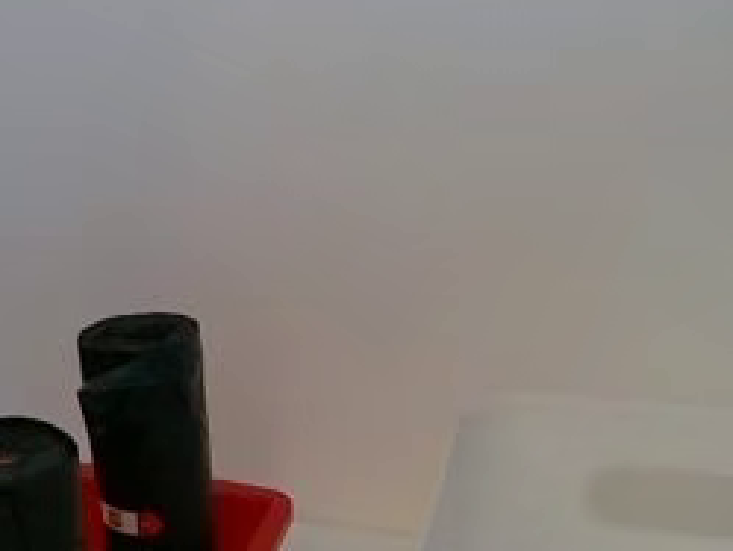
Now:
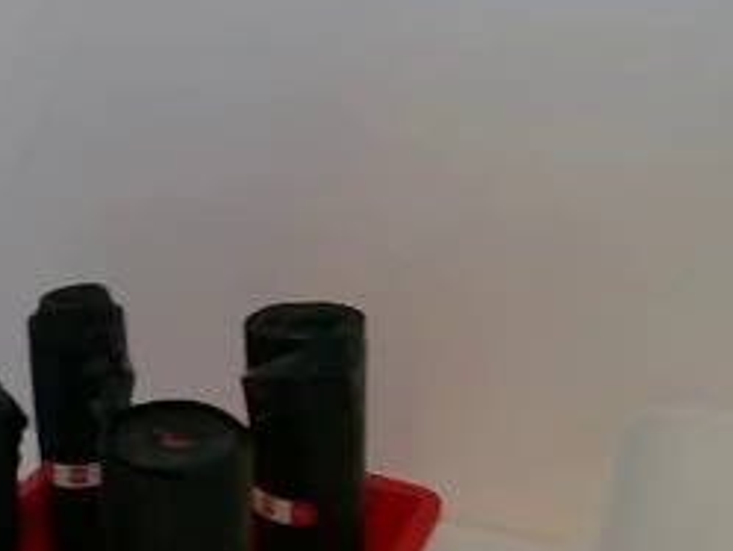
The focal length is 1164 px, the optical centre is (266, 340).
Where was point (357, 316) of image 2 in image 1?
[191, 324]
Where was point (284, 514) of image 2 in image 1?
[131, 525]
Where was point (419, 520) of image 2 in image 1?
[269, 522]
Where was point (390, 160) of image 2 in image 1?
[224, 169]
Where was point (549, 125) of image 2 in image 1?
[374, 128]
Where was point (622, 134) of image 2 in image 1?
[444, 134]
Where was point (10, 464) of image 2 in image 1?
out of view
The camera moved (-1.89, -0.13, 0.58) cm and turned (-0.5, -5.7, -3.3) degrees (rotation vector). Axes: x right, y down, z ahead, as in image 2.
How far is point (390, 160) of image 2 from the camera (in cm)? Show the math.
Same point in image 1: (224, 169)
Lens distortion: small
With the camera's turn undone = (224, 169) rotated by (0.5, 5.7, 3.3) degrees = (350, 159)
Shift in x = 350 − 390 = -40 px
Pixels from centre = 350 − 266 = 84 px
Depth = (focal length × move right − pixels from centre × move ahead) / shift = (1164 × (-1.89) − 84 × 0.58) / (-40) = (-2199.96 − 48.72) / (-40) = -2248.68 / (-40) = 56.2 cm
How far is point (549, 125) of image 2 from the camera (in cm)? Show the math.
Same point in image 1: (374, 128)
Lens distortion: small
With the camera's turn undone = (374, 128) rotated by (0.5, 5.7, 3.3) degrees = (505, 124)
Shift in x = 505 − 549 = -44 px
Pixels from centre = 505 − 266 = 239 px
Depth = (focal length × move right − pixels from centre × move ahead) / shift = (1164 × (-1.89) − 239 × 0.58) / (-44) = (-2199.96 − 138.62) / (-44) = -2338.58 / (-44) = 53.1 cm
